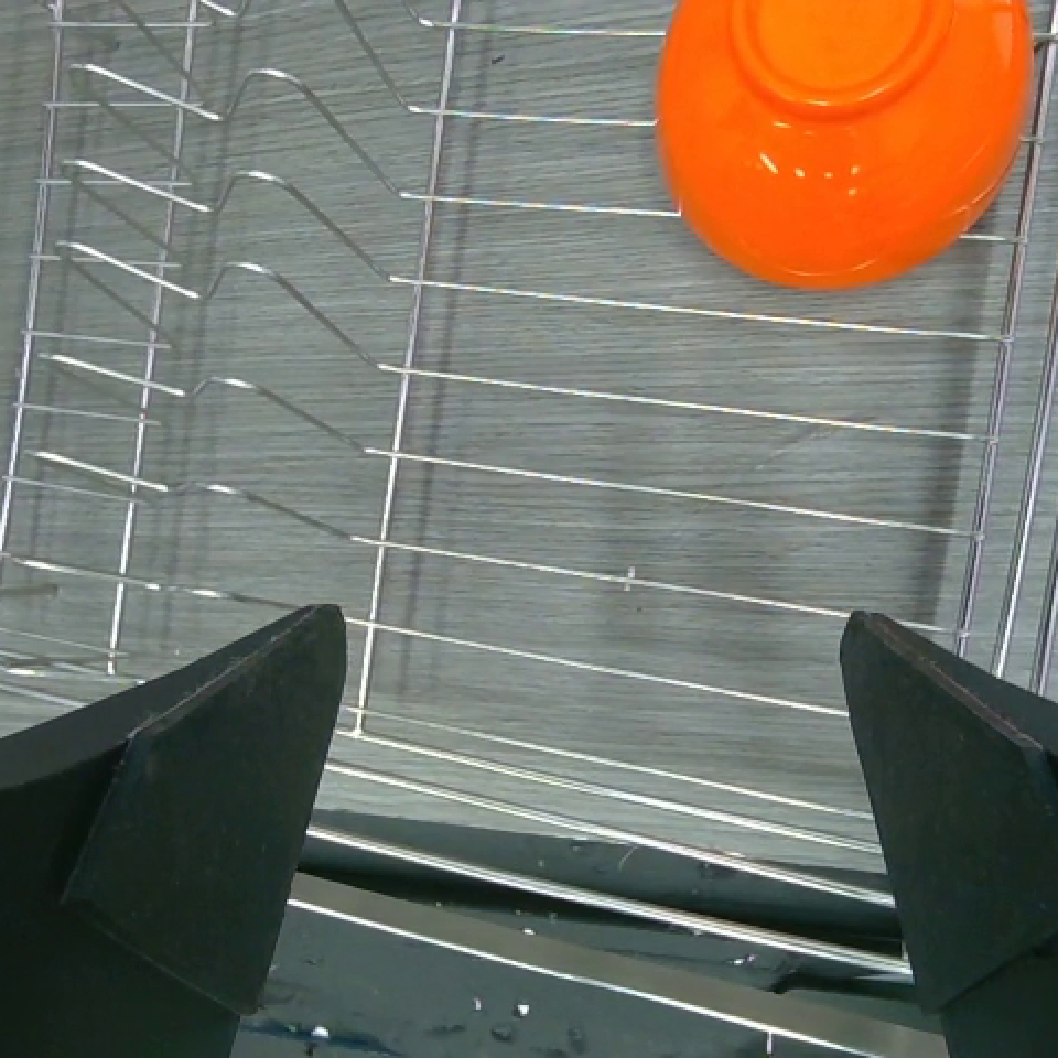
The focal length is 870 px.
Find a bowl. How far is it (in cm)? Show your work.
Pixel: (838, 137)
Endpoints: (660, 144), (1019, 144)
Span in the image = 1019 - 660 = 359 px
Real span: about 9.7 cm
Depth = focal length * real span / span in the image = 870 * 9.7 / 359 = 23.5 cm
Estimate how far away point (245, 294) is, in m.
0.34
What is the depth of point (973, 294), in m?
0.28
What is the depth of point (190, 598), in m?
0.35
